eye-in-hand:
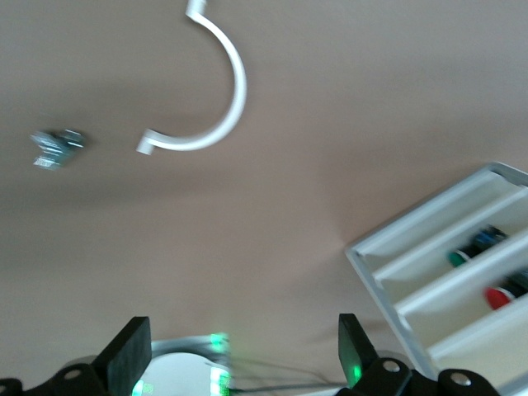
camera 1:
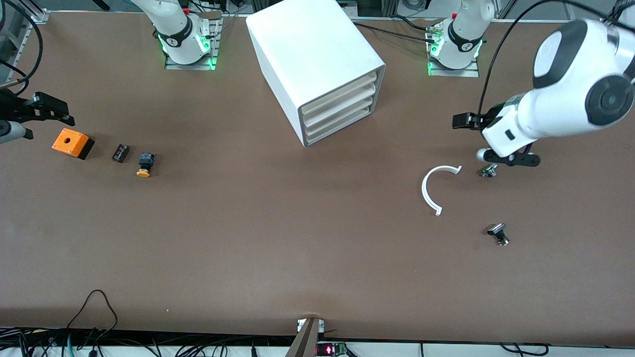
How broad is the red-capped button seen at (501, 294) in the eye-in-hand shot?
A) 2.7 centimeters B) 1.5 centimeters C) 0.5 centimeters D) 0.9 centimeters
A)
